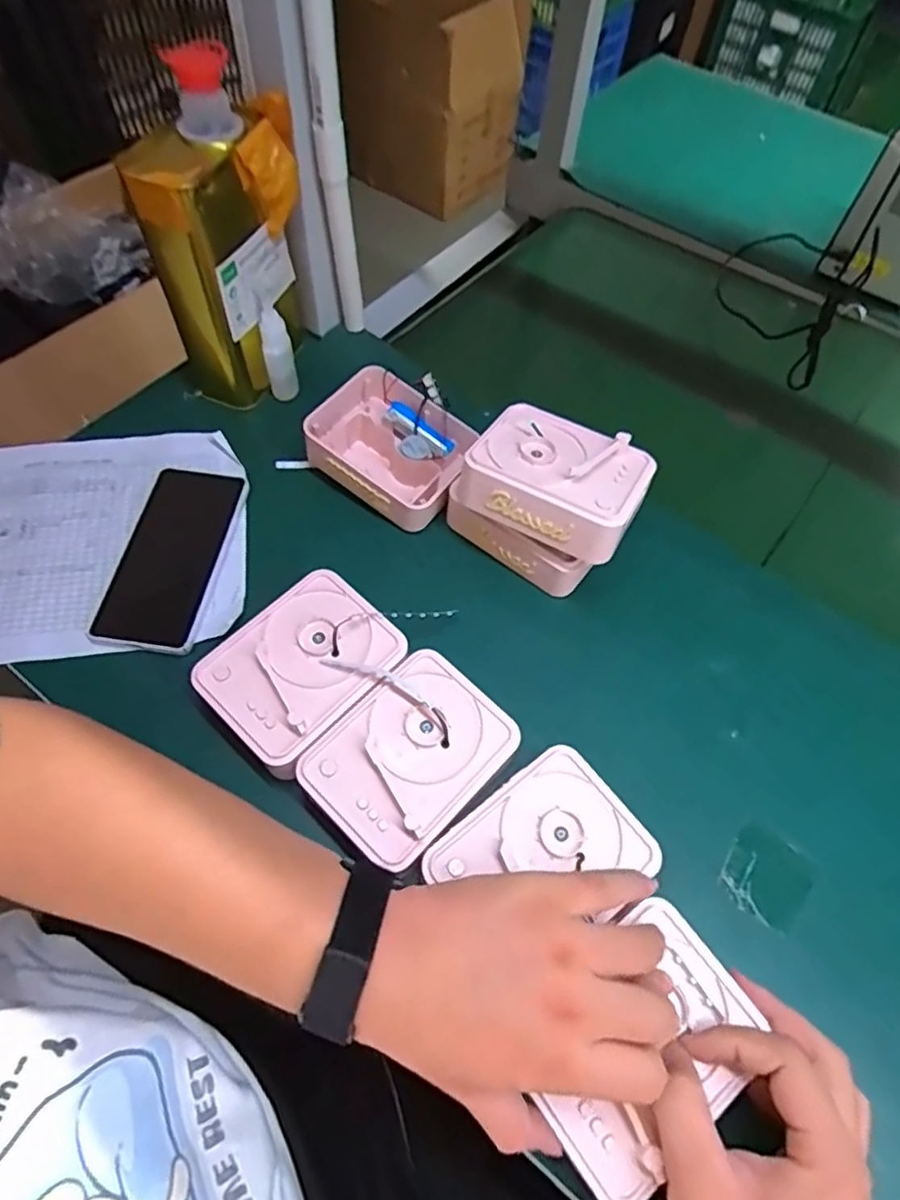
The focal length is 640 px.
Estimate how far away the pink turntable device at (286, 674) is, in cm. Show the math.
Edges: (363, 597), (235, 735)
Real span across the line of sight ~ 13.3 cm
Span in pixels = sqrt((363 - 235)**2 + (735 - 597)**2) = 188 px
Depth = focal length * real span / span in pixels = 640 * 13.3 / 188 = 45.3 cm
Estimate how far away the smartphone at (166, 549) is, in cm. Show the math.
Edges: (200, 472), (134, 648)
Real span across the line of sight ~ 14.9 cm
Span in pixels = sqrt((200 - 134)**2 + (648 - 472)**2) = 188 px
Depth = focal length * real span / span in pixels = 640 * 14.9 / 188 = 50.7 cm
